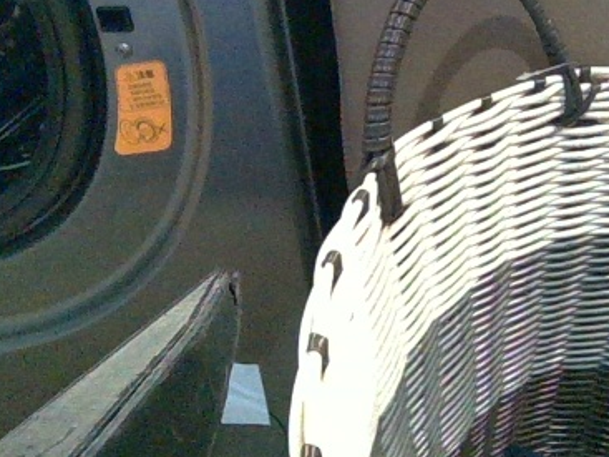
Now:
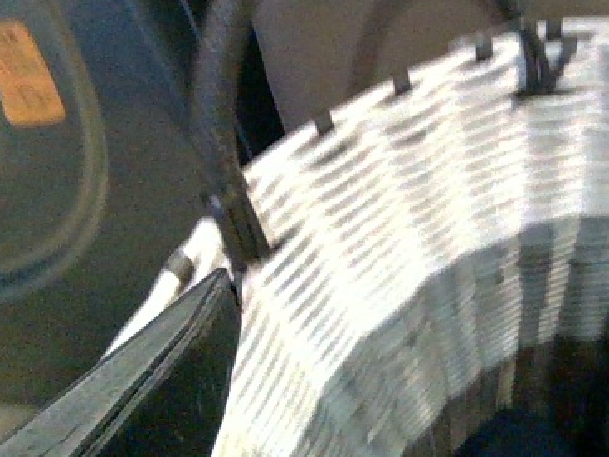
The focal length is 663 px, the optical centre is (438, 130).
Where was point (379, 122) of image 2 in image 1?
[468, 128]
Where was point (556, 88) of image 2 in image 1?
[585, 117]
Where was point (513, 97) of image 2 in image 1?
[555, 122]
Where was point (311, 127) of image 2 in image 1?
[428, 123]
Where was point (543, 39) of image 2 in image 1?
[578, 79]
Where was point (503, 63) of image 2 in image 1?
[551, 94]
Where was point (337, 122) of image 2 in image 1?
[445, 122]
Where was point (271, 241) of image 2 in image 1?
[398, 205]
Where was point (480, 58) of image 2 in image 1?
[536, 89]
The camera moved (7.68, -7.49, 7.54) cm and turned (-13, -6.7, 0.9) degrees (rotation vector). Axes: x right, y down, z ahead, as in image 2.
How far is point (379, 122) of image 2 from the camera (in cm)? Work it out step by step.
Same point in image 1: (468, 128)
Lens distortion: small
With the camera's turn undone = (468, 128) rotated by (13, 6.7, -0.9) degrees = (547, -27)
Parallax in x = 547 - 379 = 168 px
Pixels from centre = 547 - 438 = 109 px
Depth = (focal length * move right - pixels from centre * move ahead) / parallax = (663 * 7.68 - 109 * 7.54) / 168 = (5091.84 - 821.86) / 168 = 4269.98 / 168 = 25.4 cm
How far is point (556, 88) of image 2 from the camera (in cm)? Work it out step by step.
Same point in image 1: (585, 117)
Lens distortion: small
With the camera's turn undone = (585, 117) rotated by (13, 6.7, -0.9) degrees = (674, -43)
Parallax in y = -43 - 88 = -131 px
Pixels from centre = -43 - 130 = -173 px
Depth = (focal length * move down - pixels from centre * move ahead) / parallax = (663 * (-7.49) - (-173) * 7.54) / (-131) = (-4965.87 - (-1304.42)) / (-131) = -3661.45 / (-131) = 27.9 cm
